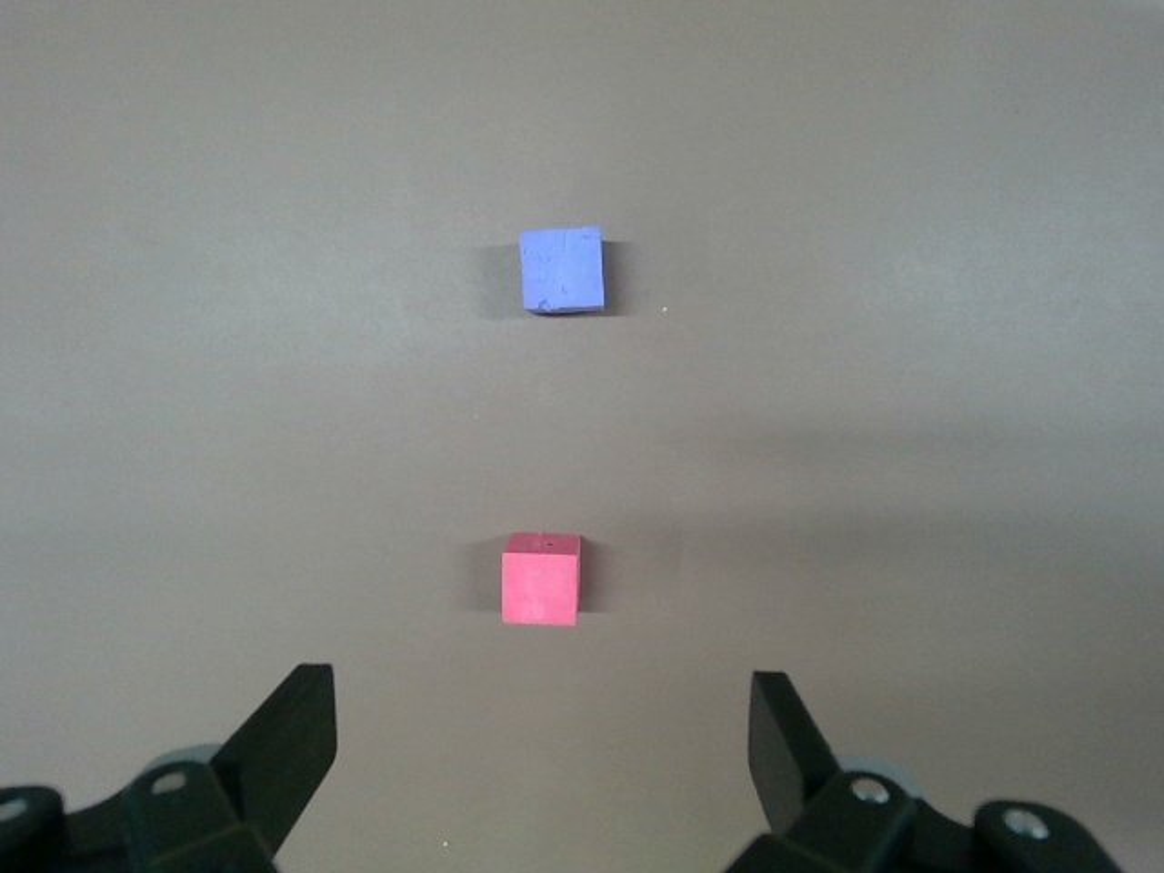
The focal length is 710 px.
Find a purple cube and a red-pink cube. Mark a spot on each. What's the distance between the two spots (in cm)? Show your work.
Purple cube: pixel (559, 259), depth ≈ 53.0 cm
Red-pink cube: pixel (539, 562), depth ≈ 56.1 cm
Gap across the image ≈ 23.4 cm
Depth gap = 56.1 − 53.0 = 3.1 cm
Distance = √(gap across the image² + depth gap²) = √(23.4² + 3.1²) = 23.6 cm
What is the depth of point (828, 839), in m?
0.093
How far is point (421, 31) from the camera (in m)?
0.565
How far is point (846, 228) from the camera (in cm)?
57.6
